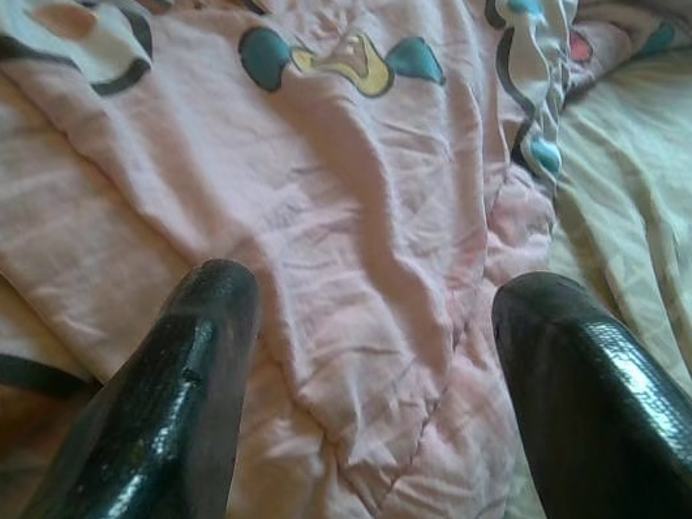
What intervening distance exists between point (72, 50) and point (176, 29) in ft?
0.323

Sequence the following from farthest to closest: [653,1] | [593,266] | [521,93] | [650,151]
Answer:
[653,1], [650,151], [521,93], [593,266]

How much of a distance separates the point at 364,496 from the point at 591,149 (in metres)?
0.329

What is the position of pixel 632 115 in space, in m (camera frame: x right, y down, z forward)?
(0.253, -0.127, 0.465)

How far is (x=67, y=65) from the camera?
226 millimetres

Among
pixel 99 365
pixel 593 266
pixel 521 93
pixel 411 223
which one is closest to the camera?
pixel 99 365

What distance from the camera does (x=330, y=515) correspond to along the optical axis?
202mm

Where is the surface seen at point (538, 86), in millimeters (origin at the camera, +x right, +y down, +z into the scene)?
(138, -124, 378)

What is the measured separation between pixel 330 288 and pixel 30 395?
0.124 m

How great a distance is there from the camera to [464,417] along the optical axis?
0.231 m

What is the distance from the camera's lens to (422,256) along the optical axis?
27.6 centimetres

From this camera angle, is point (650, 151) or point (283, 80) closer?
point (283, 80)

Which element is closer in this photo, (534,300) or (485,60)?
(534,300)

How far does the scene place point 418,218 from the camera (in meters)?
0.289

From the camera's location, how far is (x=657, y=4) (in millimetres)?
516

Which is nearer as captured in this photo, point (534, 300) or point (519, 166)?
point (534, 300)

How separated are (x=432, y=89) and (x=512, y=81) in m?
0.070

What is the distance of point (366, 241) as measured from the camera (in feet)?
0.884

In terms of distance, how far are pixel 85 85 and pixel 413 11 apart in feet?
0.850

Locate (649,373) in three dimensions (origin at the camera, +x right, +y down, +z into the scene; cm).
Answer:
(3.7, 1.4, 6.4)

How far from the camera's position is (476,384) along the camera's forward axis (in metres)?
0.243

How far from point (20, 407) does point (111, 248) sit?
64 mm

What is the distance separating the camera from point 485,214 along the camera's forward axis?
0.313m
